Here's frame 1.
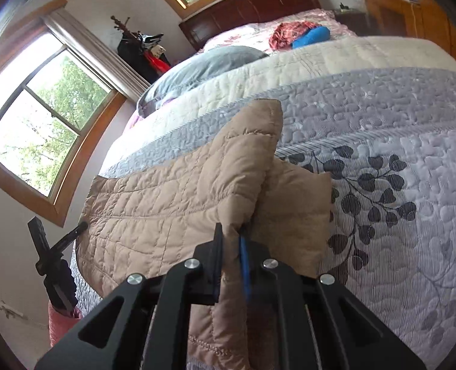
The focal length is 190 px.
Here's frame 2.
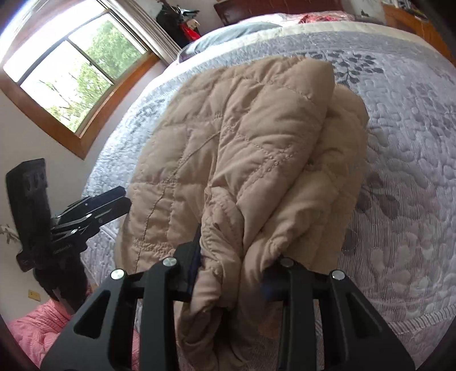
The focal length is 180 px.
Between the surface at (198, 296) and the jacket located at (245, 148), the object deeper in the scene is the jacket located at (245, 148).
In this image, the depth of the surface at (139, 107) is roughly 0.644m.
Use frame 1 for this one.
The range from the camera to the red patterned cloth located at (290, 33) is 0.896m.
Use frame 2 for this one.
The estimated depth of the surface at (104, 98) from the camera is 1.201m.
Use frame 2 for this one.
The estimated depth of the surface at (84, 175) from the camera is 1.079m.
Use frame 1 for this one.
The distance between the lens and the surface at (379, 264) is 0.121m.
